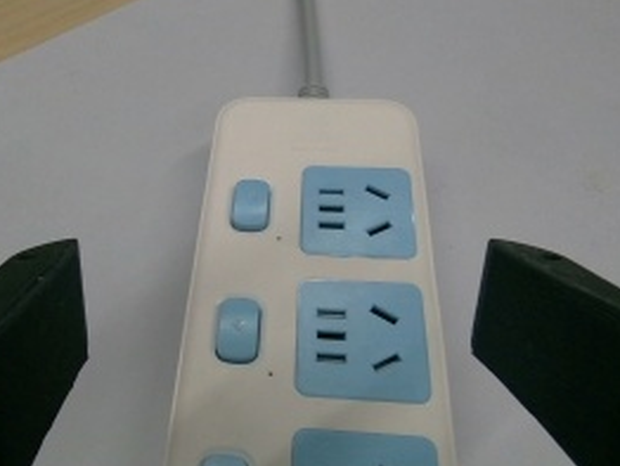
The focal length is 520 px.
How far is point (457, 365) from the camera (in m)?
0.16
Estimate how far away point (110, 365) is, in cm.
17.0
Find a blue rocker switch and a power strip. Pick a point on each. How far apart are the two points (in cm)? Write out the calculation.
Blue rocker switch: at (237, 329), depth ~ 14.0 cm
Power strip: at (311, 457), depth ~ 12.3 cm
Offset across the image ~ 3.4 cm
Depth offset = 14.0 - 12.3 = 1.7 cm
Total distance = sqrt(offset across the image**2 + depth offset**2) = sqrt(3.4**2 + 1.7**2) = 3.8 cm
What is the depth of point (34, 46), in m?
0.28
